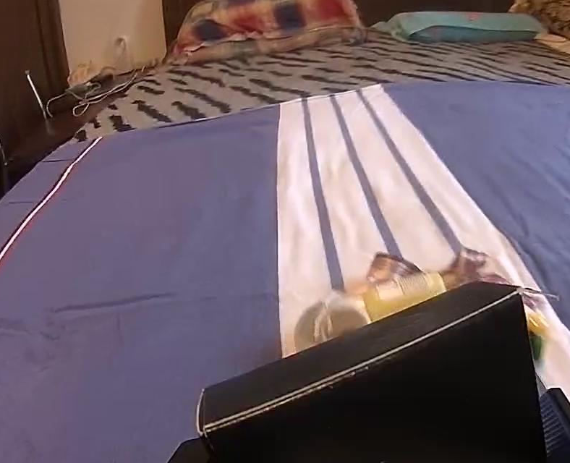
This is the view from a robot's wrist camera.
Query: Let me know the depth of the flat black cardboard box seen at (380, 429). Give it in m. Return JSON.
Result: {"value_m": 0.076}
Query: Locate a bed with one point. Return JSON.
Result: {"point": [126, 278]}
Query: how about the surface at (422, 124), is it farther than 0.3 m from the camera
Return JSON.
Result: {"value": true}
